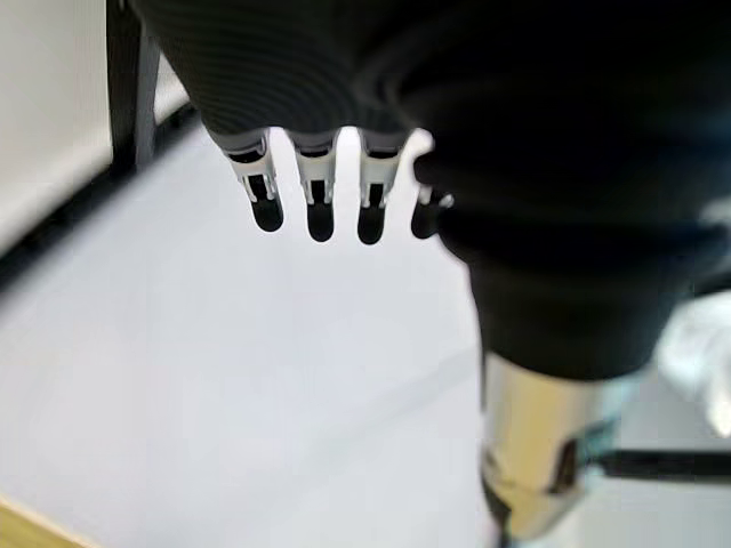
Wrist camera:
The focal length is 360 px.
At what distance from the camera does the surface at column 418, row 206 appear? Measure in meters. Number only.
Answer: 0.139
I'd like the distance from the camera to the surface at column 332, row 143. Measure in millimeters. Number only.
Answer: 138
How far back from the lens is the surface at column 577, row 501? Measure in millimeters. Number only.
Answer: 89
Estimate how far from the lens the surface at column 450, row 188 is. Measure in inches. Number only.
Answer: 2.5
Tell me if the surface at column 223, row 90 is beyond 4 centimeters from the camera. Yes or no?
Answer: yes
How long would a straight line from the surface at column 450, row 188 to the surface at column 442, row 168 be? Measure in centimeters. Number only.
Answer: 0.4
